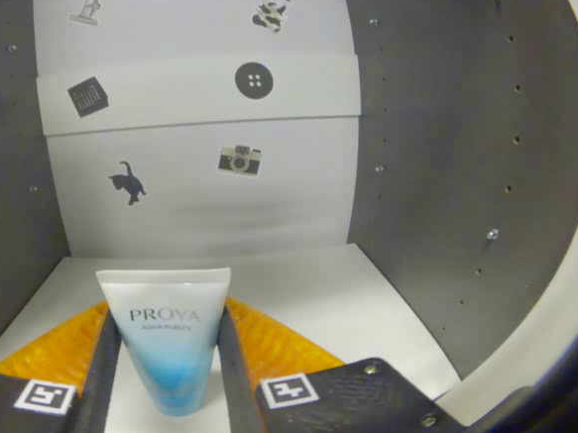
1. So how far away from us is the point at column 57, row 44 in this picture?
8.6 in
2. Which of these is closer to the viewer: the point at column 0, row 77 or the point at column 257, row 213?
the point at column 0, row 77
3. camera to the point at column 360, row 290 distance pls
11.9 in
4. Is the point at column 127, row 400 further back in the scene than the point at column 91, row 7?
no
5. What's the range from the camera to the point at column 127, row 229?
12.8 in
